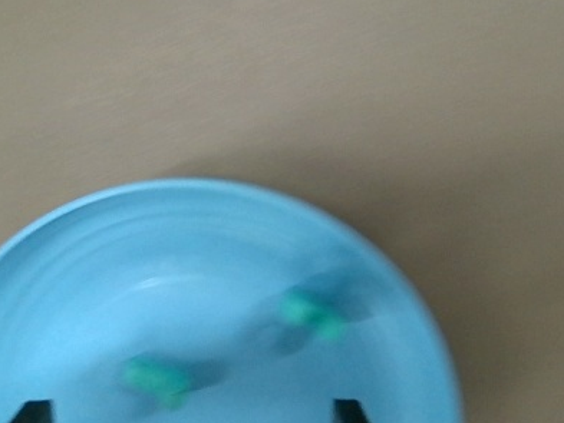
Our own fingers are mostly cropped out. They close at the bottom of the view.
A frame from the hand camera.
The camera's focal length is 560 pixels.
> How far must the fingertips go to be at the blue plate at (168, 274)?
64 mm
